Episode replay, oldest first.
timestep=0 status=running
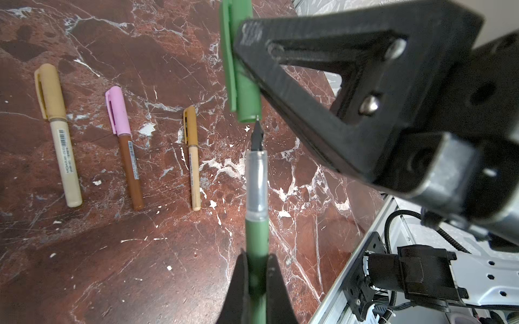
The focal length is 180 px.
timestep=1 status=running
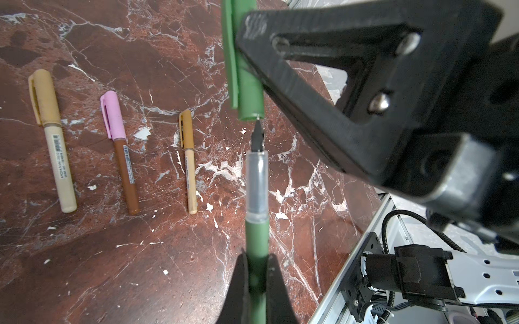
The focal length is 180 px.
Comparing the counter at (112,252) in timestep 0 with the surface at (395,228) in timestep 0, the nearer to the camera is the counter at (112,252) in timestep 0.
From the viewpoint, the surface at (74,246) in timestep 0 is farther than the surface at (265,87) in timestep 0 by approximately 8 cm.
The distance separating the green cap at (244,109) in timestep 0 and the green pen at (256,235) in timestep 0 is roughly 6 cm.
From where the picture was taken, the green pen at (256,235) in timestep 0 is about 8 cm away.
